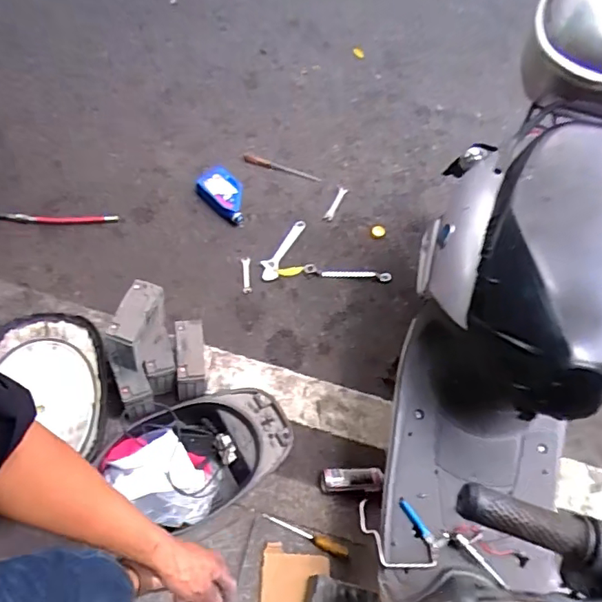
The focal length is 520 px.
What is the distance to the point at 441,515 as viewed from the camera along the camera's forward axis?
1.181 m

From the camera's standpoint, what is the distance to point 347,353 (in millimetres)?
1665

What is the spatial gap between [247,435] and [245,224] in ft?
2.641

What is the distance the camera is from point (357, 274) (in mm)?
1836

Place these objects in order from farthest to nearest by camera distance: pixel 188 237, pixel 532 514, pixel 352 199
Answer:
pixel 352 199 → pixel 188 237 → pixel 532 514

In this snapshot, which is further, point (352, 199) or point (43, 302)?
point (352, 199)

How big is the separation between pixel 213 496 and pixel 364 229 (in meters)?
1.112

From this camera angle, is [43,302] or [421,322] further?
[43,302]

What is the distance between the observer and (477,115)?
95.94 inches

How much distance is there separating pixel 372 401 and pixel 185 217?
896mm

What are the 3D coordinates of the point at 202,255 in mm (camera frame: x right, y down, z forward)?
(-341, -156, 1783)

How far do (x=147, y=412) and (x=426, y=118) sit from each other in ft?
6.145

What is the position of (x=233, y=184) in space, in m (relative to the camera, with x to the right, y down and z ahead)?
(-0.245, -0.416, 1.879)

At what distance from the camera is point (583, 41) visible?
1.129 metres

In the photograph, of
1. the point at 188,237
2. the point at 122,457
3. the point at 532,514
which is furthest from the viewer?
the point at 188,237

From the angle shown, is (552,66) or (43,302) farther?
(43,302)

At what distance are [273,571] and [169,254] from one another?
3.447 feet

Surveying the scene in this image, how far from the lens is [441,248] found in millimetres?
1267

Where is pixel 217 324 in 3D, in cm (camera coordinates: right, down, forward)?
(-26.6, 7.4, 162.0)

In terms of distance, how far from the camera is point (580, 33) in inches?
44.95

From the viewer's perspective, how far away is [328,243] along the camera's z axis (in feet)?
6.268

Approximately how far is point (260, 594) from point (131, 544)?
34.83 inches

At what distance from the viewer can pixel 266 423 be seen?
138.3 cm
